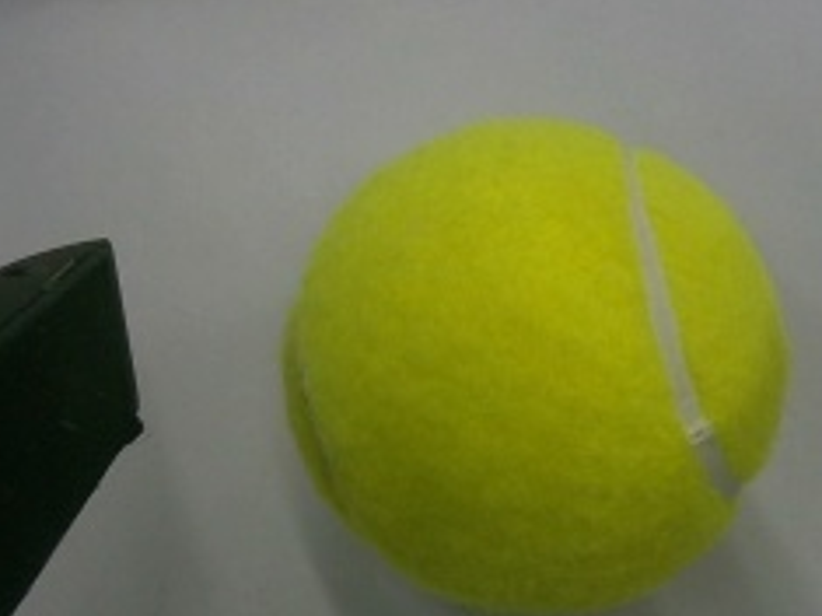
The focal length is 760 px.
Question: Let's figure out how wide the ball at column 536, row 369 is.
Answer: 5.9 cm

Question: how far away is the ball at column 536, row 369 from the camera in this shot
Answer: 7.8 cm

